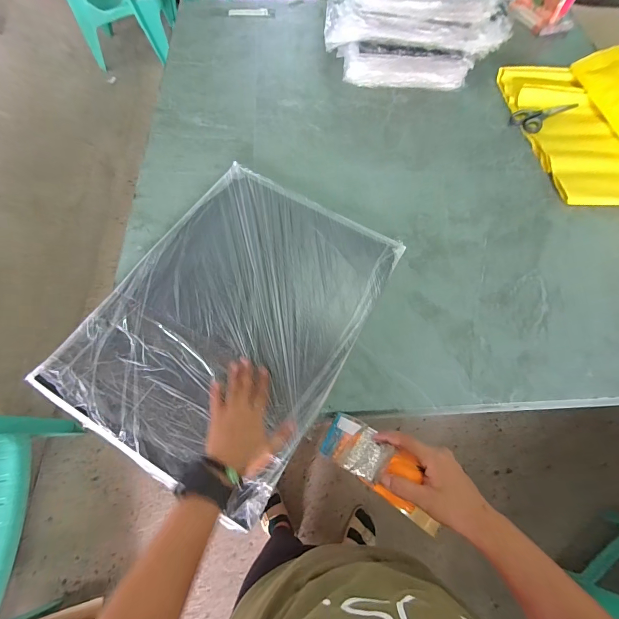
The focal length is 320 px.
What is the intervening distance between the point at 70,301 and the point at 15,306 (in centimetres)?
20.3

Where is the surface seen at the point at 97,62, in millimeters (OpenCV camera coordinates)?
(-1363, -1590, 2053)

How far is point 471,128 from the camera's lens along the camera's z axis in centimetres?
76.5

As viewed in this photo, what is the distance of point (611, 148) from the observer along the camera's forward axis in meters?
0.712

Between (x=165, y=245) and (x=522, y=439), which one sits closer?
(x=165, y=245)

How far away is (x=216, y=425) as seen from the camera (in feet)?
1.423

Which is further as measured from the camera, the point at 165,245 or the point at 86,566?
the point at 86,566

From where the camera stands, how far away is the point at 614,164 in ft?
2.241

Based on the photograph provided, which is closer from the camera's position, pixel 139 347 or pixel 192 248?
pixel 139 347

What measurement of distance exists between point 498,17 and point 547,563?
3.429ft

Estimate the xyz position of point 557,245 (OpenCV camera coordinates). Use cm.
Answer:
(48.6, -12.5, 62.5)

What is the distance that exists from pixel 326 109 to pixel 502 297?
589 mm

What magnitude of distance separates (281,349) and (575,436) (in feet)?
4.581

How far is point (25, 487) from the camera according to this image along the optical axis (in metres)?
0.866

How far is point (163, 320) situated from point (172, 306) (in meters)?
0.028

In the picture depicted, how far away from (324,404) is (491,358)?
28.8 centimetres

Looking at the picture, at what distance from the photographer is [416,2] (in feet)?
2.224

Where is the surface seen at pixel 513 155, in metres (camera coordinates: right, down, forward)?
(0.465, -0.353, 0.727)

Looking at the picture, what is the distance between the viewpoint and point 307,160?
0.692 meters

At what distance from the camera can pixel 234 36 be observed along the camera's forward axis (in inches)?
34.26

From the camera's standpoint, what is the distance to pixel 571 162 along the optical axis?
26.83 inches

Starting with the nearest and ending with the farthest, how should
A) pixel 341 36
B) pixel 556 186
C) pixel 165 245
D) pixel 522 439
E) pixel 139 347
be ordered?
pixel 139 347 → pixel 165 245 → pixel 556 186 → pixel 341 36 → pixel 522 439

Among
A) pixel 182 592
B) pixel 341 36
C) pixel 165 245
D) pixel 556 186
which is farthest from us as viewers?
pixel 341 36
